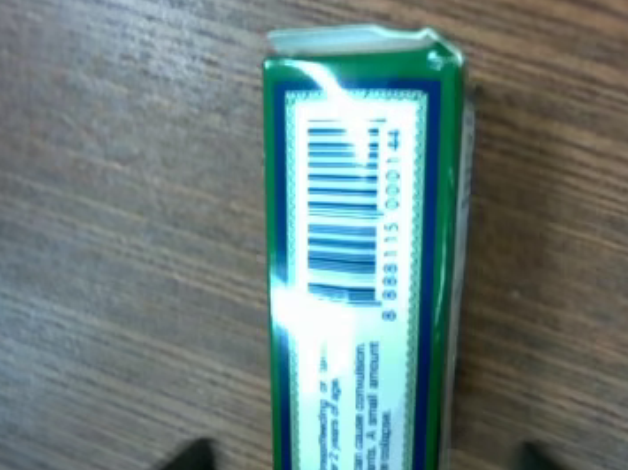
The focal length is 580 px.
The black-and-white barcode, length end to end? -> 2.3 cm
